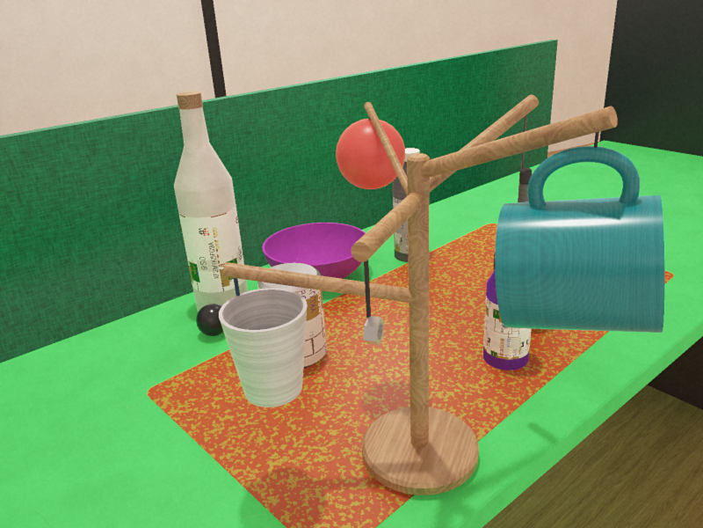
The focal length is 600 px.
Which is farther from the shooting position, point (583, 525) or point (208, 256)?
point (583, 525)

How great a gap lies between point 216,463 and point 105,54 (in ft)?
8.112

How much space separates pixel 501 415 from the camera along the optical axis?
622 mm

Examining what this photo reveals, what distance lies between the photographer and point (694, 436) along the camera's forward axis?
4.982ft

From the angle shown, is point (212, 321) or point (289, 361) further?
point (212, 321)

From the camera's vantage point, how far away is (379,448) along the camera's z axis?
569mm

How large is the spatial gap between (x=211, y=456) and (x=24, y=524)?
0.551ft

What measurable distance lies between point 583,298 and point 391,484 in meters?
0.265

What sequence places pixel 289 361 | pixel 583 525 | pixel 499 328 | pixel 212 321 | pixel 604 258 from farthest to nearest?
pixel 583 525 → pixel 212 321 → pixel 499 328 → pixel 289 361 → pixel 604 258

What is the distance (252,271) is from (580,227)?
0.260m

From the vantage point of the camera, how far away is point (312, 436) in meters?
0.609

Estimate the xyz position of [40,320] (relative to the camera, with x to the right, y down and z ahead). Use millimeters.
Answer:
(-496, 91, 956)

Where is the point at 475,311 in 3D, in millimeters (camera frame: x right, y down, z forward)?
(170, 64, 818)

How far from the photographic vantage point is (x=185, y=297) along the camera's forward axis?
90.0 cm

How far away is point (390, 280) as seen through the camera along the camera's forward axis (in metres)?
0.914

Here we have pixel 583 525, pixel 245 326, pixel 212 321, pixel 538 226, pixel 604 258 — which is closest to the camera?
pixel 604 258

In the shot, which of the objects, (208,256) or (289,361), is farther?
(208,256)

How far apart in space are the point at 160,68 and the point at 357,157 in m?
2.458

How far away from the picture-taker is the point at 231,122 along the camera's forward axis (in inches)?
42.01

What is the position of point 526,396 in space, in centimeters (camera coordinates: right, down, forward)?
(19.0, 14.3, 64.8)

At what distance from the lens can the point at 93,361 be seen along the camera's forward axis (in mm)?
757

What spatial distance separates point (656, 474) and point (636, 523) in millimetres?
170

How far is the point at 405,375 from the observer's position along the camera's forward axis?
2.278 ft
